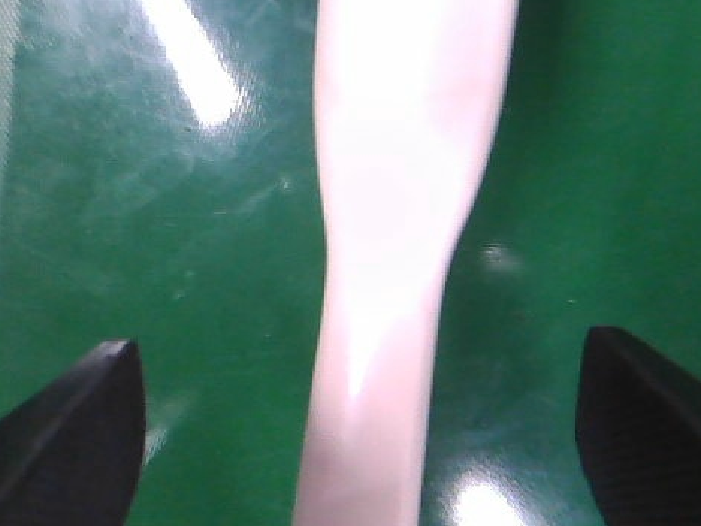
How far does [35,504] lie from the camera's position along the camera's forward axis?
0.075 meters

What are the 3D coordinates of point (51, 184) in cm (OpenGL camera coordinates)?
(-8.5, 2.2, -21.1)

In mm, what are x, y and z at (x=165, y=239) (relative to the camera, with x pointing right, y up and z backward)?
(-53, 7, -212)

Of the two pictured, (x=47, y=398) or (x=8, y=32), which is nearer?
(x=47, y=398)

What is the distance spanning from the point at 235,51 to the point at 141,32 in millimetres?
26

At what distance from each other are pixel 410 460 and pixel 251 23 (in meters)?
0.120

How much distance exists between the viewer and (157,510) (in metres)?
0.232

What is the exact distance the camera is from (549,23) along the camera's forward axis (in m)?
0.189

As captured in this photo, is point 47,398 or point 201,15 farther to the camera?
point 201,15

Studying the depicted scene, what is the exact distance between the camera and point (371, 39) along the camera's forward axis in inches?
5.63

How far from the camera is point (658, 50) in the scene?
0.189 m

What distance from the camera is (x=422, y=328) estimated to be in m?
0.144

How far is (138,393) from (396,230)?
0.187 feet

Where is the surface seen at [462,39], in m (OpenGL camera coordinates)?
(0.022, 0.043, -0.140)

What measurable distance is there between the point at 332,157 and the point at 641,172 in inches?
3.73

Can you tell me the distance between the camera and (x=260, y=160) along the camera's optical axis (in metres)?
0.204

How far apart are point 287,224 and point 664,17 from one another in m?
0.114

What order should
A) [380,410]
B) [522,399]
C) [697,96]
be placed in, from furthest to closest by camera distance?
1. [522,399]
2. [697,96]
3. [380,410]

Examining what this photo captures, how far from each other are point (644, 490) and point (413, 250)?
0.064 m

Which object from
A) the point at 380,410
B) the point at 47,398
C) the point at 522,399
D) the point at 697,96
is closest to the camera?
the point at 47,398

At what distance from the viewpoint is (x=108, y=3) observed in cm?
19.6

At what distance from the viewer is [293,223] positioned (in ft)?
0.683

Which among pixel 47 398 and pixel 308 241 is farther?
pixel 308 241
